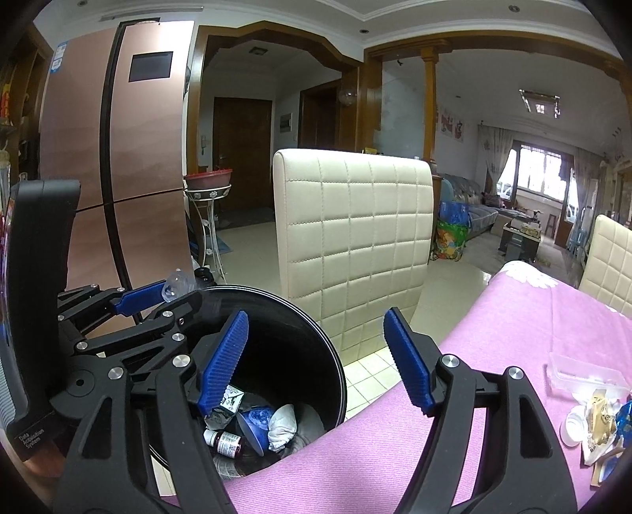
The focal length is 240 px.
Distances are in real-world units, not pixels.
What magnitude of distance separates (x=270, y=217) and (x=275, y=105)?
78.52 inches

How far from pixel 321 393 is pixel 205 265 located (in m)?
1.656

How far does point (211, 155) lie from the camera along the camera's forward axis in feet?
11.129

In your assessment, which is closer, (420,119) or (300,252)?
(300,252)

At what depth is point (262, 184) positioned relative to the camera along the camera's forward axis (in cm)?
403.2

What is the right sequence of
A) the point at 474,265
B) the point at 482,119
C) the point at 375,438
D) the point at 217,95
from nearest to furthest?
1. the point at 375,438
2. the point at 474,265
3. the point at 217,95
4. the point at 482,119

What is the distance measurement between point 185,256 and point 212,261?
559 millimetres

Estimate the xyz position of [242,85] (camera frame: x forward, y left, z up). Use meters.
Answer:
(3.170, 1.200, 2.747)

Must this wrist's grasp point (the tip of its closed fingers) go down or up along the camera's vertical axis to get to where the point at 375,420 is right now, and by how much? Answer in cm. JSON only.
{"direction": "down", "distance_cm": 9.5}

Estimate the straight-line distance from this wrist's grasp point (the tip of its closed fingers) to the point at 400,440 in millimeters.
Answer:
120

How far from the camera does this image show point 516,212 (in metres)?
3.585

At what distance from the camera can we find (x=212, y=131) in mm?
3254

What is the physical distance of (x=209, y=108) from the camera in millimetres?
3070

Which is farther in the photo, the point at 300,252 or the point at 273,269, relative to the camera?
the point at 273,269

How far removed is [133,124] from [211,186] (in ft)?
2.104

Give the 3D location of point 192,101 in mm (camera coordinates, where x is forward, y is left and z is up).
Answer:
(1356, 894, 1108)

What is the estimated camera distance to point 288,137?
354.3 cm

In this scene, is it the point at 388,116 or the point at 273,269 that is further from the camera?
the point at 388,116

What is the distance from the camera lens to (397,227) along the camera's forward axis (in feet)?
1.634

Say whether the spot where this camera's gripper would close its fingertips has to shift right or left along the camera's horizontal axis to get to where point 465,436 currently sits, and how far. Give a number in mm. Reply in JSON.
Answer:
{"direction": "right", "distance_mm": 37}

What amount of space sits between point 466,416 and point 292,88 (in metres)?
4.120

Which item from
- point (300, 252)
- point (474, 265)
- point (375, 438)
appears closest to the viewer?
point (375, 438)

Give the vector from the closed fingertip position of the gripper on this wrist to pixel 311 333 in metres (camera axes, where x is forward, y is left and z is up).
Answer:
(0.119, 0.006, -0.047)

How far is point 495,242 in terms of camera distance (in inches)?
121.96

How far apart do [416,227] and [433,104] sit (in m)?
1.978

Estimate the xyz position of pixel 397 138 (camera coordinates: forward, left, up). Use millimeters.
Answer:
(2566, -978, 1366)

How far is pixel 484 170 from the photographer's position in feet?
14.643
